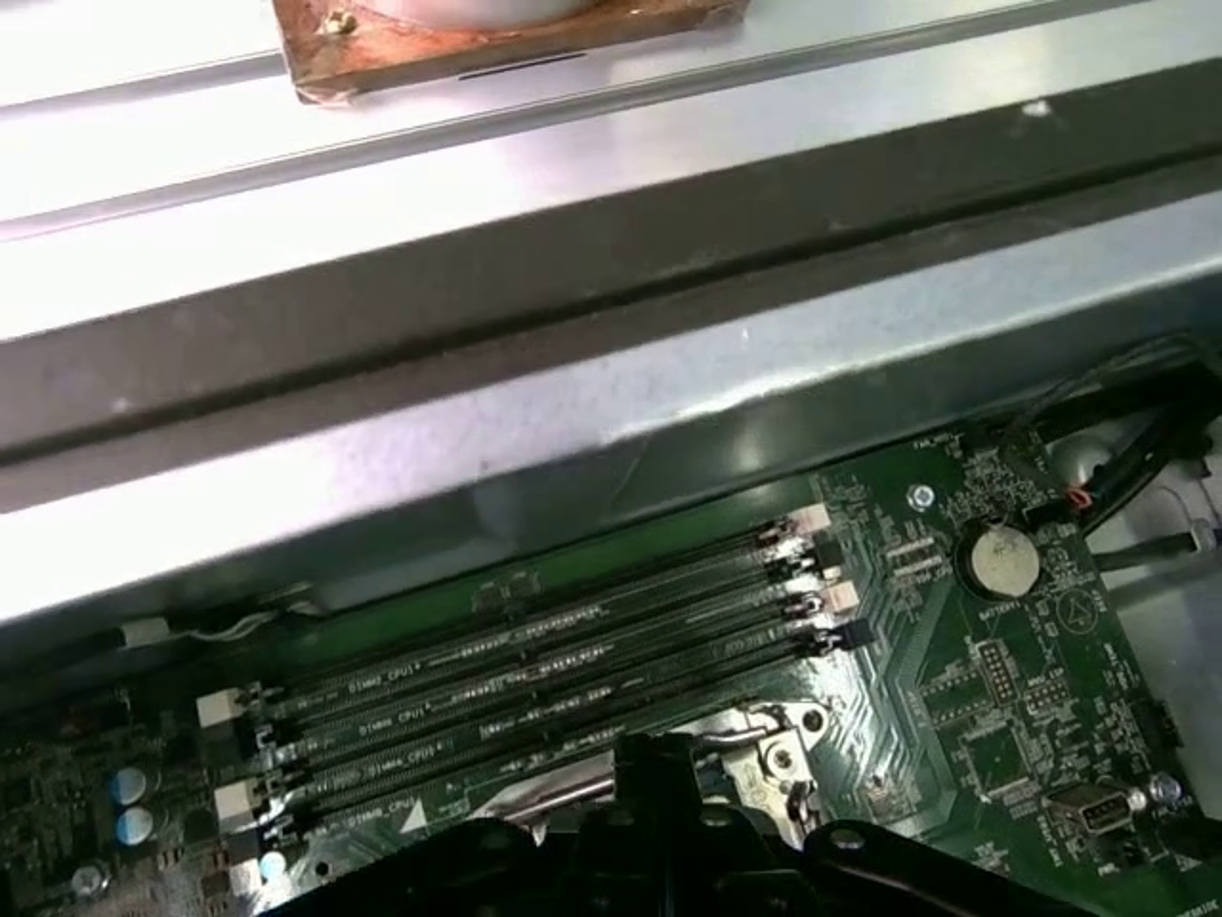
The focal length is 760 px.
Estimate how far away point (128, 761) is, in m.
0.18
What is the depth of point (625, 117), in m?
0.26
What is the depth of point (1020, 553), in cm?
21.1
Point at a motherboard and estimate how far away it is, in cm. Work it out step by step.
Pixel: (888, 635)
Opposite edges: (155, 673), (1140, 673)
Apparent size = 1140 - 155 = 985 px
Real size ≈ 26.6 cm
Depth = focal length * real size / apparent size = 760 * 26.6 / 985 = 20.5 cm
